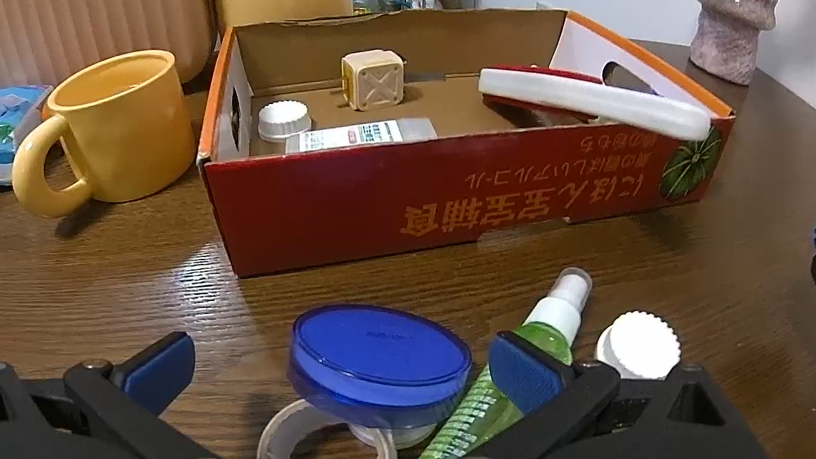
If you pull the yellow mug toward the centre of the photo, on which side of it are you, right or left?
Right.
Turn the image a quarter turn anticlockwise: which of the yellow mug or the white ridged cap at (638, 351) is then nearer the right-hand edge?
The white ridged cap.
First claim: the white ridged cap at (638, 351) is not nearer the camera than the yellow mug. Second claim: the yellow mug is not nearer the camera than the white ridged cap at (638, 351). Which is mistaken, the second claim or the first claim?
The first claim.
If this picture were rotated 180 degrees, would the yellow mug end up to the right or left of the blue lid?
Right.
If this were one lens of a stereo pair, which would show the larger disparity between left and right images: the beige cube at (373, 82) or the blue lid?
The blue lid.
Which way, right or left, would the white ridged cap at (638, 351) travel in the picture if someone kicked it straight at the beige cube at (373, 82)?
Left.
